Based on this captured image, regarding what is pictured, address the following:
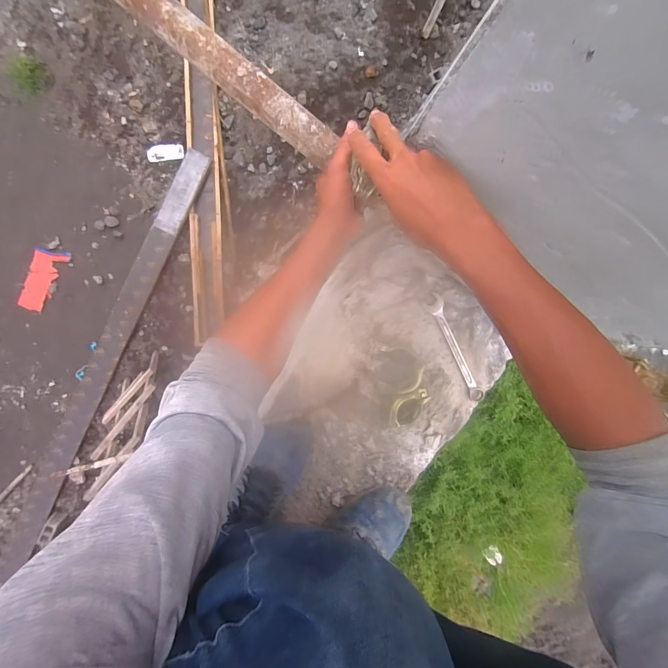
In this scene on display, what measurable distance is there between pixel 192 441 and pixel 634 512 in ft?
1.025

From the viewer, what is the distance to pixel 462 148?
31.8 centimetres

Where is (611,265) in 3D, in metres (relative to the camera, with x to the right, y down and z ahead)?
(0.279, -0.069, 0.328)

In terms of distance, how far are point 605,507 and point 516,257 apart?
0.668 feet

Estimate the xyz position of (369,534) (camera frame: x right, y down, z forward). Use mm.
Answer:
(57, 323, 528)

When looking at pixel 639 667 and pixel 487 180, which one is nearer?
pixel 639 667

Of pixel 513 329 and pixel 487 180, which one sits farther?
pixel 487 180

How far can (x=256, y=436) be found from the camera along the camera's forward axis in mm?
314

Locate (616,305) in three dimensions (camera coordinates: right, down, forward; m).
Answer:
(0.331, -0.033, 0.382)

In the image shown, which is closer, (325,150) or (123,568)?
(123,568)

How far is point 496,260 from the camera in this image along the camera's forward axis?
0.937 feet

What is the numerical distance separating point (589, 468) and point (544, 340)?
0.108 m

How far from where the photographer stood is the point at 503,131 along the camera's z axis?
0.876ft

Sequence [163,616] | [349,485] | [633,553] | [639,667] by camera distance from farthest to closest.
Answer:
[349,485] → [633,553] → [639,667] → [163,616]

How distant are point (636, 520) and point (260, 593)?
251 millimetres

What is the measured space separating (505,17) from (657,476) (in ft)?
1.025

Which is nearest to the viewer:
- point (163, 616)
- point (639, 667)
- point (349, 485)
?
point (163, 616)

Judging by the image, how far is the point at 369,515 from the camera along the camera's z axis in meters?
0.535

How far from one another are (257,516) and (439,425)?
0.325 meters

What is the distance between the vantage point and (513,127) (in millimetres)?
257

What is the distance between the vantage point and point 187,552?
18.0cm

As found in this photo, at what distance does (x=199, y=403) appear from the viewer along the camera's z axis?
27.2 cm

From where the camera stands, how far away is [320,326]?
1.781ft
